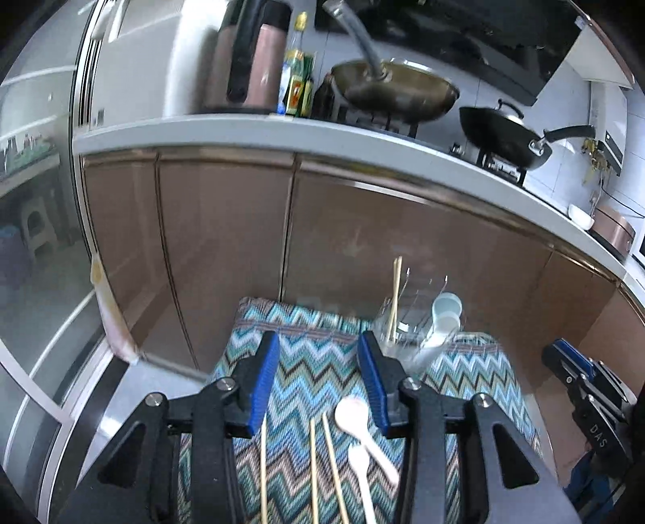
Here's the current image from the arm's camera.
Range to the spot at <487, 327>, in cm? 50.2 centimeters
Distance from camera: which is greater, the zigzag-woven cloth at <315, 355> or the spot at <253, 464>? The zigzag-woven cloth at <315, 355>
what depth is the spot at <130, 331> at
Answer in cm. 63.8 centimeters
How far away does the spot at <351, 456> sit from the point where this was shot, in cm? 26.1 centimeters
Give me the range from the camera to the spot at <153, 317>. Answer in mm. 572 millimeters
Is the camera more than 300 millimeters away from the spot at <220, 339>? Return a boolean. True
